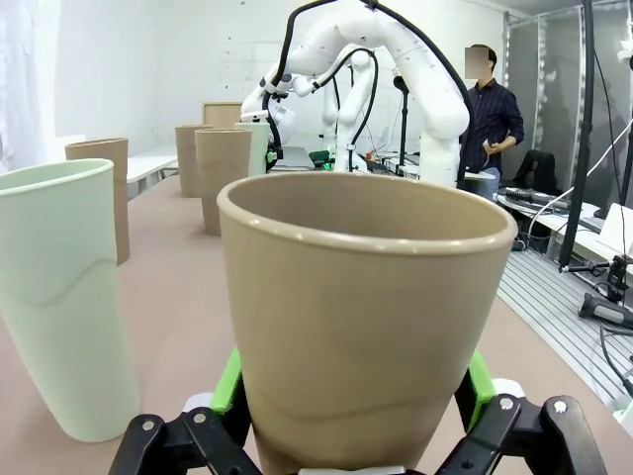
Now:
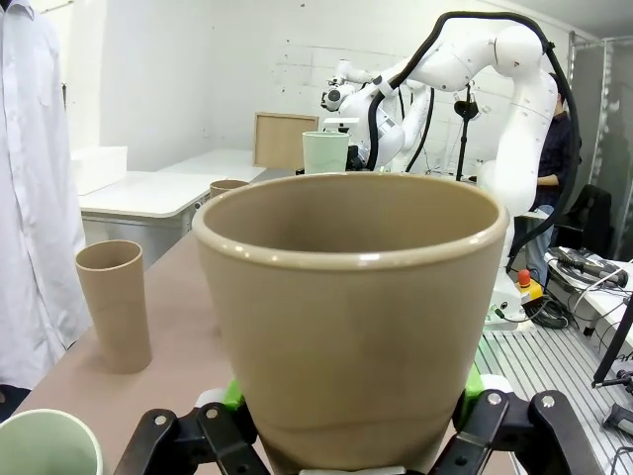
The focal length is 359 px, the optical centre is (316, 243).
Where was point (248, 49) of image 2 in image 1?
[191, 48]
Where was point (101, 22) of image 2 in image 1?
[55, 18]
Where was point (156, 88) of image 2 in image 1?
[105, 85]
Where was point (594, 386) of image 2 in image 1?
[561, 271]
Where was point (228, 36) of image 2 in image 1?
[171, 36]
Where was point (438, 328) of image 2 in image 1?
on the gripper
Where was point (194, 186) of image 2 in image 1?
[150, 163]
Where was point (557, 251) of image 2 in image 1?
[504, 191]
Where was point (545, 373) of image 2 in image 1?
[511, 279]
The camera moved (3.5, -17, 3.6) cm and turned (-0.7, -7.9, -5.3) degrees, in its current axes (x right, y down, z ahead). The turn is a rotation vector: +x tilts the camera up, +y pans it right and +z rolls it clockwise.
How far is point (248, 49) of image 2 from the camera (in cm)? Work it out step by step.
Match in image 1: (191, 48)
Lens distortion: too large to triangulate
Estimated depth ≈ 321.6 cm
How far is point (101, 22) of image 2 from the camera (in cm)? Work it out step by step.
Match in image 1: (55, 18)
Lens distortion: too large to triangulate
Estimated depth ≈ 133.0 cm
